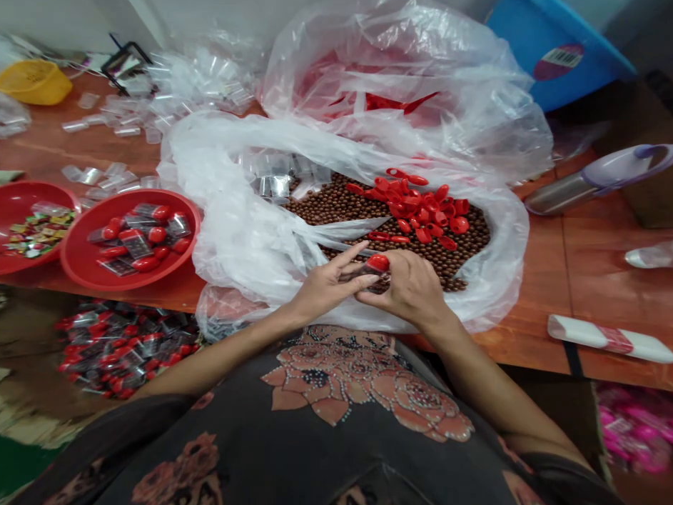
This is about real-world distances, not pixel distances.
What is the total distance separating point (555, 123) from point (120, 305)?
1218 mm

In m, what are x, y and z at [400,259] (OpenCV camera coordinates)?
(0.079, 0.012, 0.288)

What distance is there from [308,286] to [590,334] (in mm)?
471

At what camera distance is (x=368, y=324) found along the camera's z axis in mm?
331

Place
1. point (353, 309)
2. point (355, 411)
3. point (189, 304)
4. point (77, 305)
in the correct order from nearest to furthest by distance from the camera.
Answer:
point (355, 411)
point (353, 309)
point (189, 304)
point (77, 305)

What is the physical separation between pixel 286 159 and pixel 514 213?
0.434 m

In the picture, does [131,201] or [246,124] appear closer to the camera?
[246,124]

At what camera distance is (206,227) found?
0.319 m

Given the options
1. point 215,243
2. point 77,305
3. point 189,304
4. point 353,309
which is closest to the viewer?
point 215,243

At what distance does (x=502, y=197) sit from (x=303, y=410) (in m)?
0.442

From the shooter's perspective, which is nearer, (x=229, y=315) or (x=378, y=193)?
(x=229, y=315)

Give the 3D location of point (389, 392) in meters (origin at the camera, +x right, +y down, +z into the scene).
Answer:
(0.043, 0.152, 0.189)

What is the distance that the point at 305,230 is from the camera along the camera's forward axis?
402mm

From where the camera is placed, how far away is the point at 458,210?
421 millimetres

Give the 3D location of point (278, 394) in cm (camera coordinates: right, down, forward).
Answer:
(-4.5, 14.5, 17.0)

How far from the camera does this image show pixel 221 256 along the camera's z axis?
323mm

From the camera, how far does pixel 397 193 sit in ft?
1.339

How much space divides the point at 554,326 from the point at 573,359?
0.071 meters

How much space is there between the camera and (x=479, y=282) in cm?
40.2

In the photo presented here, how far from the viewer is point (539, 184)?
51.0 centimetres

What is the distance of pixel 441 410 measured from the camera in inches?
7.04

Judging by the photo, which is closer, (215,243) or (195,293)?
(215,243)

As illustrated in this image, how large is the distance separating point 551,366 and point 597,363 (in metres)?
0.082
